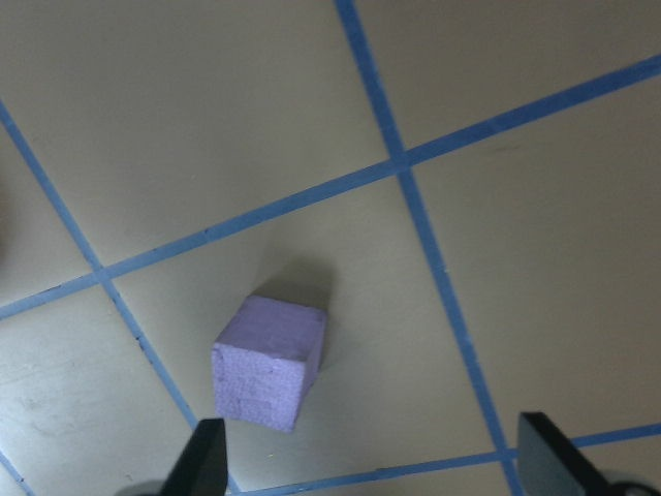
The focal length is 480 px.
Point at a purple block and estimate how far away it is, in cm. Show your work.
Location: (266, 351)
Opposite edges: (251, 421), (278, 301)
Apparent size = √((278 - 251)² + (421 - 301)²) = 123 px
Actual size ≈ 7.9 cm
Depth = focal length × actual size / apparent size = 480 × 7.9 / 123 = 30.8 cm
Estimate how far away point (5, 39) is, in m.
0.295
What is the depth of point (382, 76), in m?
0.266
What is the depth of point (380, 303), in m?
0.325
